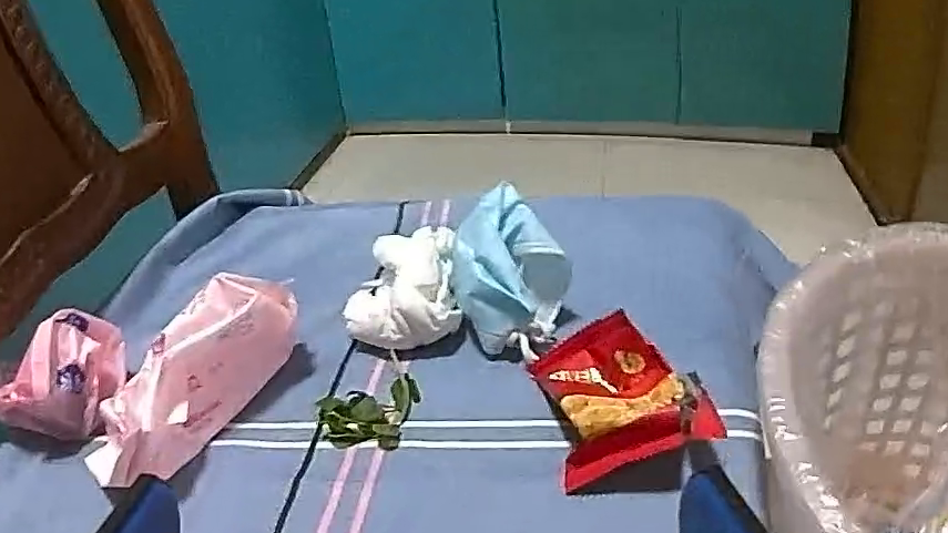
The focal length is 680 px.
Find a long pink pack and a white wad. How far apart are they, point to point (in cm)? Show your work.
Long pink pack: pixel (212, 368), depth: about 32.6 cm
White wad: pixel (406, 301), depth: about 35.4 cm
Gap in the image plane: about 10.1 cm
Depth gap = 35.4 - 32.6 = 2.8 cm
Distance = sqrt(gap in the image plane^2 + depth gap^2) = sqrt(10.1^2 + 2.8^2) = 10.5 cm
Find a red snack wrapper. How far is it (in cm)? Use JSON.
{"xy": [622, 401], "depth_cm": 29.2}
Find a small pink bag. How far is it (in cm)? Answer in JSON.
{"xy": [62, 373], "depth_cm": 32.6}
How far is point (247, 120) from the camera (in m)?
1.302
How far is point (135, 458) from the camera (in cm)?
29.6
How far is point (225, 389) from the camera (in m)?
0.337
